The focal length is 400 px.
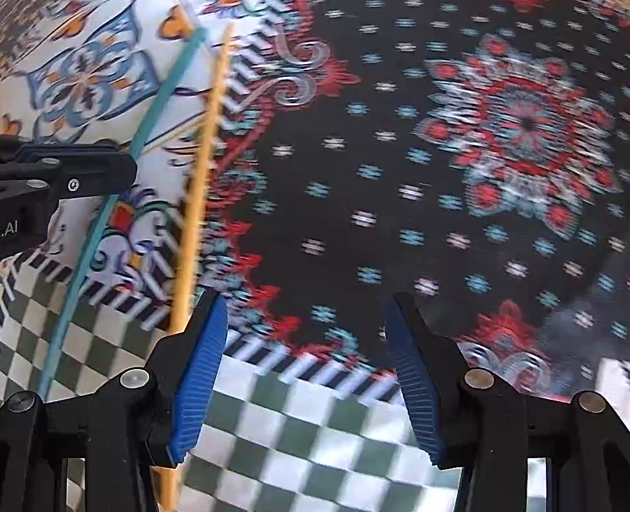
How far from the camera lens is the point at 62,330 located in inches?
6.11

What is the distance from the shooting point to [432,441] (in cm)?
7.1

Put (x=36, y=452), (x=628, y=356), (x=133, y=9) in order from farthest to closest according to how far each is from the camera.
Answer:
(x=133, y=9), (x=628, y=356), (x=36, y=452)

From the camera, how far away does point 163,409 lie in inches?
2.86

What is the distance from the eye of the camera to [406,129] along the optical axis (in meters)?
0.165

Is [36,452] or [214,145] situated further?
[214,145]

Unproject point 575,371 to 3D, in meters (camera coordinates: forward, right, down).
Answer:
(0.133, 0.107, 0.051)

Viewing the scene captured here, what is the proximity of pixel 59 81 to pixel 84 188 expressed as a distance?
0.122m

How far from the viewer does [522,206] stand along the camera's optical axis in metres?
0.152

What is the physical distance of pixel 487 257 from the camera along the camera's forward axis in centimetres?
14.9

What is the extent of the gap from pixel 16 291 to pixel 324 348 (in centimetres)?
15.7

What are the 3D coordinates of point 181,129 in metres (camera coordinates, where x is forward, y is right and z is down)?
(0.174, -0.064, -0.059)

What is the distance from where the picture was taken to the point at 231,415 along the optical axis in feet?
0.468

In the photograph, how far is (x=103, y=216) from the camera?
0.167 meters

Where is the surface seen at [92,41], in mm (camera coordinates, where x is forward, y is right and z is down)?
(199, -145, -134)

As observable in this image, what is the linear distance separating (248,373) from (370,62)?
151 mm

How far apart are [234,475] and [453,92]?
0.627 feet

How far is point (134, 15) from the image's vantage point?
20.0 cm

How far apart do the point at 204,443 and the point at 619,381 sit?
175 millimetres

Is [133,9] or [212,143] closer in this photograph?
[212,143]

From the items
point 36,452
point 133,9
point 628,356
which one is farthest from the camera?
point 133,9

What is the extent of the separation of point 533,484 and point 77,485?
0.198 metres

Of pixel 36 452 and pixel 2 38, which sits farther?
pixel 2 38
